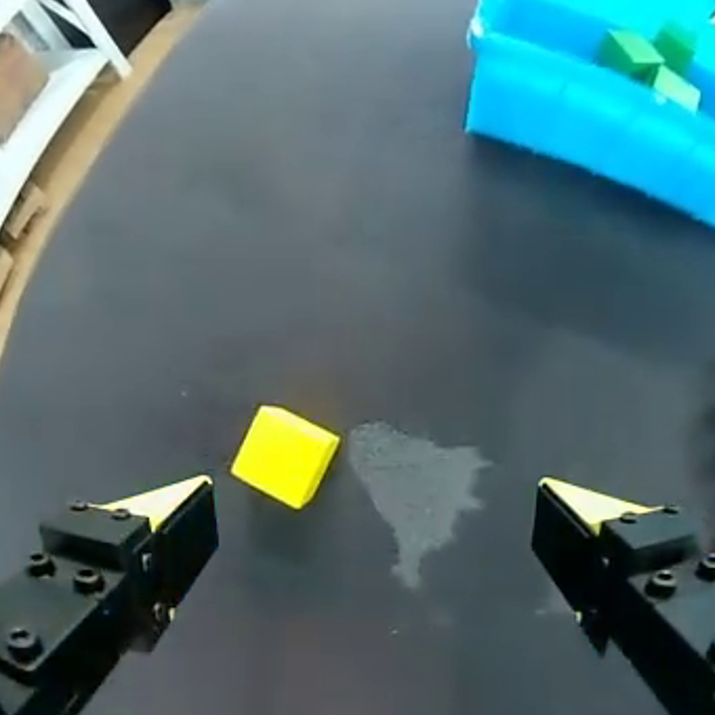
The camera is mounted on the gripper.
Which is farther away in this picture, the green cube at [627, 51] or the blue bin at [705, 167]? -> the green cube
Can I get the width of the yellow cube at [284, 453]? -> 32 millimetres
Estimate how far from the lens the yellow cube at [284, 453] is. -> 158 millimetres
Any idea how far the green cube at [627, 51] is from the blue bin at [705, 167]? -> 90 millimetres
